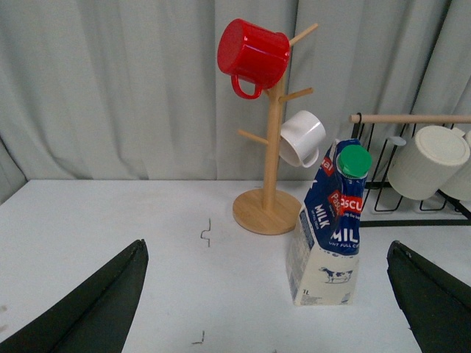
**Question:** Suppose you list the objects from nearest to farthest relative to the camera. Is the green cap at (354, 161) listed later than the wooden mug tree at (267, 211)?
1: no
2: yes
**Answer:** 1

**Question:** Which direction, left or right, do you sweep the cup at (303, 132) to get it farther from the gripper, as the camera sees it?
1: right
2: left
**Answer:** 1

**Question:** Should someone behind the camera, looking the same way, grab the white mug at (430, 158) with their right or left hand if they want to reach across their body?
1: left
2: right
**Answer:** 1

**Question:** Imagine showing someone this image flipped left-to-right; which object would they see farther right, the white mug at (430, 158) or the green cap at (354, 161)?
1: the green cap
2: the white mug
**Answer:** 1

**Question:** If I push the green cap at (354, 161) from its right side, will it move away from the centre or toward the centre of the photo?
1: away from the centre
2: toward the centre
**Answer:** 2

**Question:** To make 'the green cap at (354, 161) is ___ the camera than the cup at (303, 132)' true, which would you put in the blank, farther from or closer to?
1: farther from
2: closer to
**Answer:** 2

